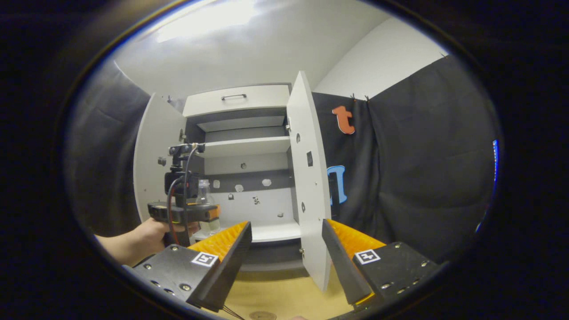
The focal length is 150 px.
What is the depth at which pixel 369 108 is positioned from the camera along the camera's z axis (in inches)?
44.82

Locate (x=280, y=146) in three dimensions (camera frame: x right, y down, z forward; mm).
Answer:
(-22, -94, 706)

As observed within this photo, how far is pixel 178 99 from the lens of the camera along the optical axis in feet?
2.712

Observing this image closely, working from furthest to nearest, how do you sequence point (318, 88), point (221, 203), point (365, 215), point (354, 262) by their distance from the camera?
point (318, 88), point (365, 215), point (221, 203), point (354, 262)

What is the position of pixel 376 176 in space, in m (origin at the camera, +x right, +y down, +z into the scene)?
(0.781, 0.129, 1.036)

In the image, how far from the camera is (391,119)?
2.977 feet

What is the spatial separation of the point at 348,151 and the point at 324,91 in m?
1.587

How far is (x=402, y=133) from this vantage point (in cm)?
82.0

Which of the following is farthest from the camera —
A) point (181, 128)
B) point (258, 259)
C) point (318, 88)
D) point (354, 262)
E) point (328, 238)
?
point (318, 88)

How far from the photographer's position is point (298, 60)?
1.628 meters

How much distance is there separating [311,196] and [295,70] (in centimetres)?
238.9

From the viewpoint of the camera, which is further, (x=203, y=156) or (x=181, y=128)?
(x=203, y=156)

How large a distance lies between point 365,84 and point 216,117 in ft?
5.108

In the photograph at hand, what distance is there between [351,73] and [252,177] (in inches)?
72.85

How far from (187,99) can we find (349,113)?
3.989 feet

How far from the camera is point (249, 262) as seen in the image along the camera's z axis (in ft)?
1.845

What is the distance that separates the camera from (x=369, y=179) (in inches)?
40.16

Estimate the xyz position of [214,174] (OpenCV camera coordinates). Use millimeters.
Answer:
(-411, 70, 758)

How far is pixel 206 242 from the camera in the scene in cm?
8.8

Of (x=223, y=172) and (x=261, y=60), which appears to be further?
(x=261, y=60)

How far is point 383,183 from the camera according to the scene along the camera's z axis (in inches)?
39.57

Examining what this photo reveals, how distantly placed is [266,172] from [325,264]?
0.642 meters

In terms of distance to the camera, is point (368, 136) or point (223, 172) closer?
point (223, 172)
